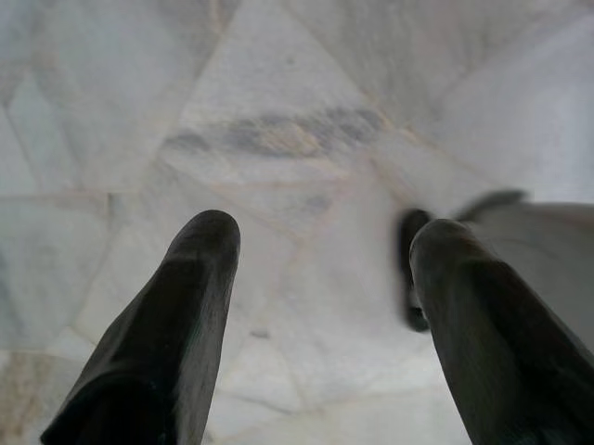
farther from viewpoint the point at <467, 69> vs the point at <30, 367> ... the point at <30, 367>
lens-to-point at <356, 381> distance ... 65.9 centimeters
camera-to-point at <363, 23> distance ... 61.9 centimeters
nearer the camera, the point at <553, 320> or the point at <289, 131> ... the point at <553, 320>
3D dist the point at <553, 320> to the point at <356, 381> ... 65.3 centimeters
spatial distance the point at <289, 131> to the point at <30, 367> ... 75.9 centimeters
